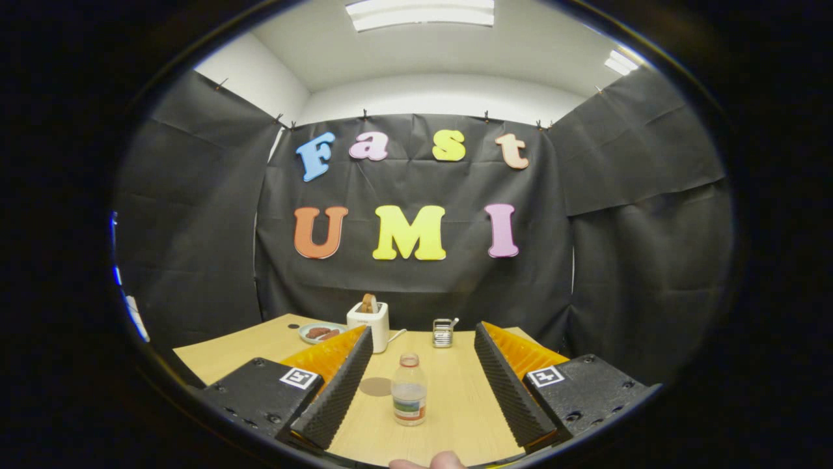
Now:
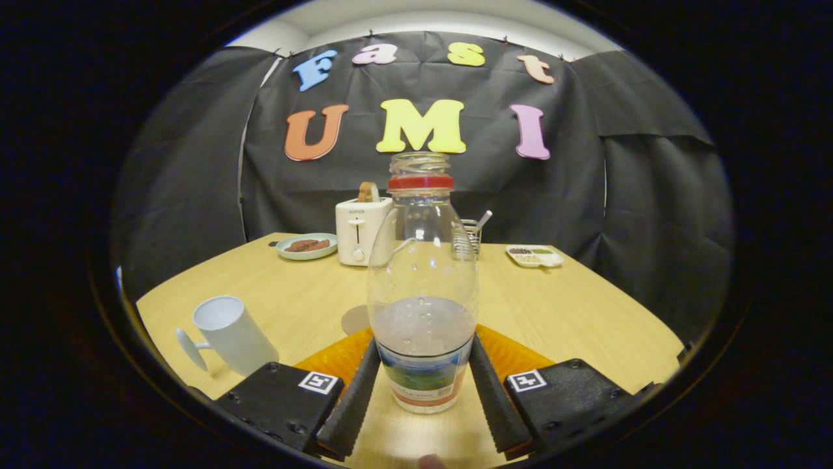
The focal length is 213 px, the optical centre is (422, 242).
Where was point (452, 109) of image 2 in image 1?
[435, 216]
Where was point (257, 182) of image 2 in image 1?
[270, 267]
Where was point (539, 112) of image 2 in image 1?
[510, 208]
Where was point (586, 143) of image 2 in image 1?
[553, 229]
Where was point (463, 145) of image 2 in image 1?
[443, 252]
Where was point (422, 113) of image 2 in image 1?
[409, 221]
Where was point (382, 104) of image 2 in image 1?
[376, 210]
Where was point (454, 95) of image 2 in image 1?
[437, 199]
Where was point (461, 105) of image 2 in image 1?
[442, 211]
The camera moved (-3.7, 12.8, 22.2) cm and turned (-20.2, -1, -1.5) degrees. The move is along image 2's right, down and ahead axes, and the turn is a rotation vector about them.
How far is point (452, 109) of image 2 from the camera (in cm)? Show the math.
Match in image 1: (435, 216)
Lens distortion: too large to triangulate
Estimated depth ~ 69.9 cm
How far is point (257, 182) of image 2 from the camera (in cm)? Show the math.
Match in image 1: (270, 267)
Lens distortion: too large to triangulate
Estimated depth ~ 80.2 cm
